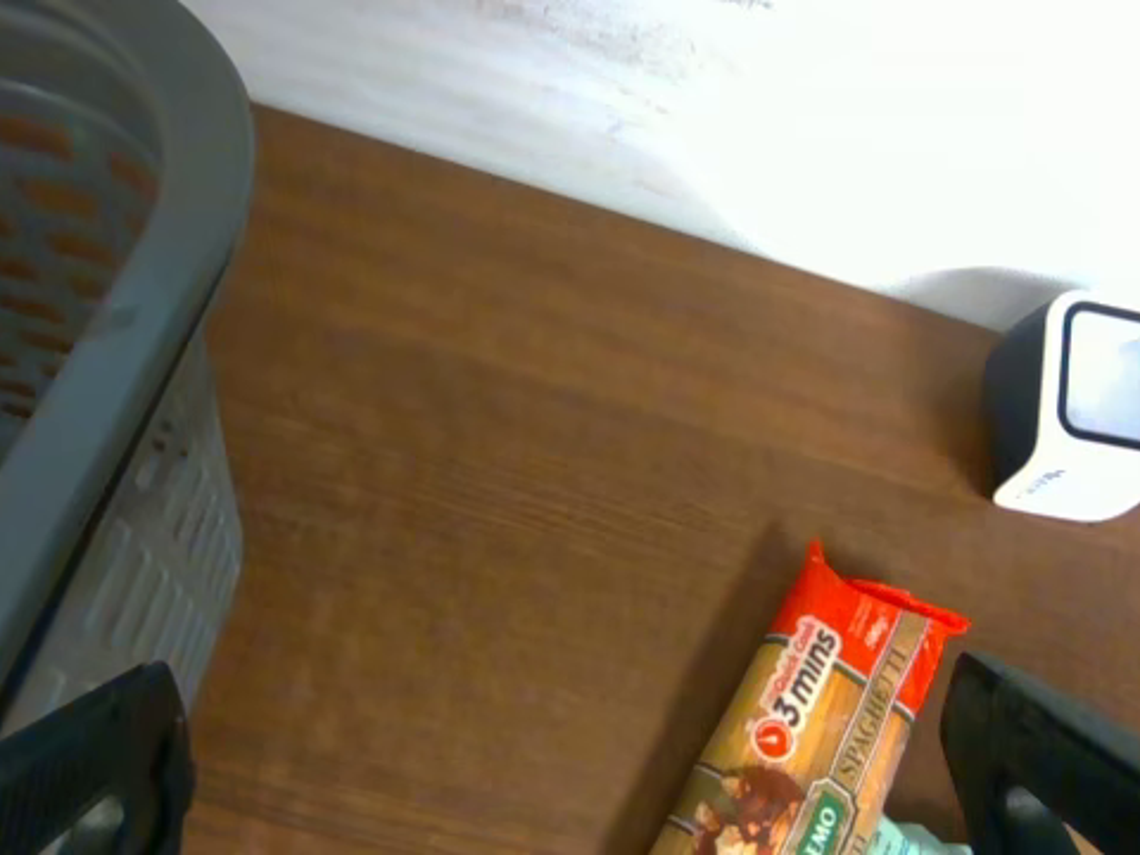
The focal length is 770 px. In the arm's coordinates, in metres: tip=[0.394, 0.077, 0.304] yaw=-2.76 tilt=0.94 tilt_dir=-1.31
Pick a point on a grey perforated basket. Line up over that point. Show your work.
Grey perforated basket: pixel (32, 127)
Where the gripper would land: (454, 795)
Gap right in the image: about -0.144 m
Gap up in the image: about 0.162 m
Image right, in the arm's axes = (cos(yaw), sin(yaw)) = (cos(-2.76), sin(-2.76)) = (-0.928, -0.372)
Image up, in the arm's axes = (-sin(yaw), cos(yaw)) = (0.372, -0.928)
Move = gap right * image right + gap up * image up = -0.144 * (-0.928, -0.372) + 0.162 * (0.372, -0.928) = (0.194, -0.097) m
Goal = tip + move = (0.394, 0.077) + (0.194, -0.097) = (0.588, -0.020) m
Distance to move = sqrt(0.194^2 + (-0.097)^2) = 0.217 m
Lined up before moving (within 0.02 m)? 0.217 >= 0.02, so no
